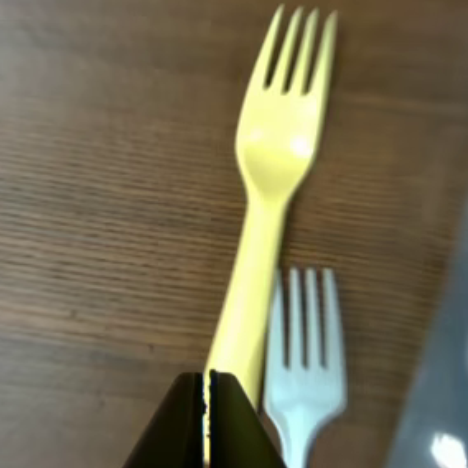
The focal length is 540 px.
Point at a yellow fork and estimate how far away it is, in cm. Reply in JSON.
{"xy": [282, 116], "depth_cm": 16.7}
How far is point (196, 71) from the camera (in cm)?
16.9
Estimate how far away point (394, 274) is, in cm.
18.6
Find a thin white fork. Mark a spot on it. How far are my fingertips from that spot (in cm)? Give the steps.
Where the fingertips would meet: pixel (206, 399), depth ≈ 9.5 cm
Thin white fork: pixel (304, 399), depth ≈ 18.6 cm
Ahead = object depth - fingertip depth = 18.6 - 9.5 = 9.1 cm
Right of the fingertips ≈ 3.3 cm
Down from the fingertips ≈ 3.2 cm
Total distance = √(ahead² + right² + down²) = √(9.1² + 3.3² + 3.2²) = 10.2 cm
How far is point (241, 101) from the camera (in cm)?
17.2
